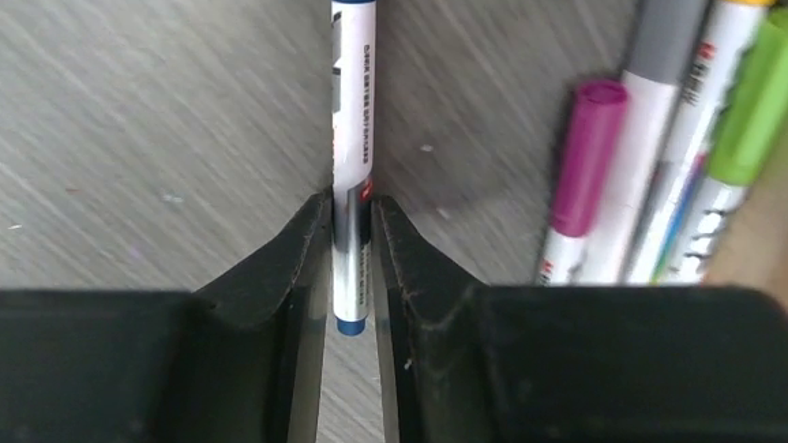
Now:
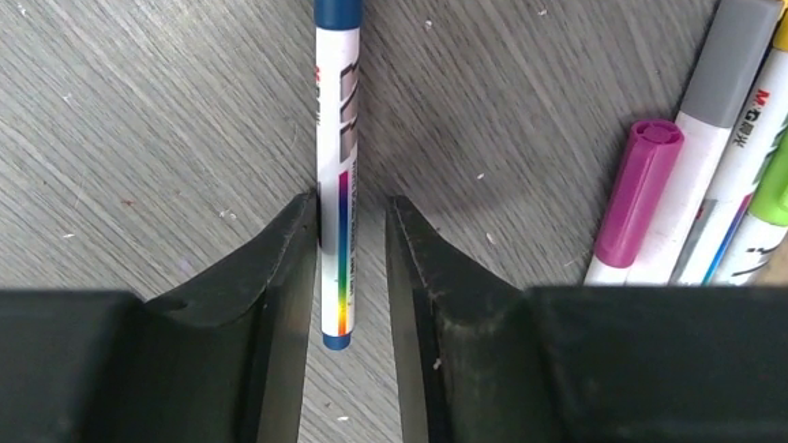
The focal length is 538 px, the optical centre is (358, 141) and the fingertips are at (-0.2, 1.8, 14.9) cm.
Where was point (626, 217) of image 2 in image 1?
[578, 184]
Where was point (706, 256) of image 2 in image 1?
[663, 221]
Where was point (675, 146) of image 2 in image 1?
[622, 106]
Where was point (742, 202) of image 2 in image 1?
[693, 162]
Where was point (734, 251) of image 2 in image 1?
[691, 214]
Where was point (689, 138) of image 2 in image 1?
[635, 97]
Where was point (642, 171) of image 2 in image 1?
[590, 134]
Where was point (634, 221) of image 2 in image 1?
[587, 187]
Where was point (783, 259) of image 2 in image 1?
[744, 221]
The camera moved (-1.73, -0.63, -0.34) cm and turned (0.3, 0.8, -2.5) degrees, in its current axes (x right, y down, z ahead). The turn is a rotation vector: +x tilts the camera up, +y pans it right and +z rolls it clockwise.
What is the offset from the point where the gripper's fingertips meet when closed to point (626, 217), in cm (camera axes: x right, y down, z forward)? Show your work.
Match in image 1: (578, 184)
Lens distortion: small
Corrected for the turn = (578, 184) rotated by (-0.3, -0.8, 2.5) degrees = (567, 196)
Disparity in x = 567 - 626 = -59 px
Pixels from centre = 567 - 358 = 209 px
Depth = (focal length × move right - pixels from centre × move ahead) / disparity = (538 × (-1.73) - 209 × (-0.34)) / (-59) = (-930.74 - (-71.06)) / (-59) = -859.68 / (-59) = 14.6 cm
Right of the camera = (x - centre x) × depth / focal length = (626 - 358) × 14.6 / 538 = 7.3 cm
Down from the camera = (y - centre y) × depth / focal length = (217 - 141) × 14.6 / 538 = 2.1 cm
From the fingertips = (right, down, depth) - fingertips = (7.3, 2.1, 14.6) - (-0.2, 1.8, 14.9) = (7.5, 0.3, -0.3) cm
Is that point where the fingertips would close? no
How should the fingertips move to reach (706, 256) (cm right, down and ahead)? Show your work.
Match in image 1: (663, 221)
Lens distortion: small
Corrected for the turn = (663, 221) rotated by (-0.3, -0.8, 2.5) degrees = (650, 236)
Disparity in x = 650 - 706 = -56 px
Pixels from centre = 650 - 358 = 292 px
Depth = (focal length × move right - pixels from centre × move ahead) / disparity = (538 × (-1.73) - 292 × (-0.34)) / (-56) = (-930.74 - (-99.28)) / (-56) = -831.46 / (-56) = 14.8 cm
Right of the camera ≈ 9.7 cm
Down from the camera ≈ 3.3 cm
From the fingertips = (right, down, depth) - fingertips = (9.7, 3.3, 14.8) - (-0.2, 1.8, 14.9) = (9.9, 1.5, -0.1) cm
Is that point where the fingertips would close? no
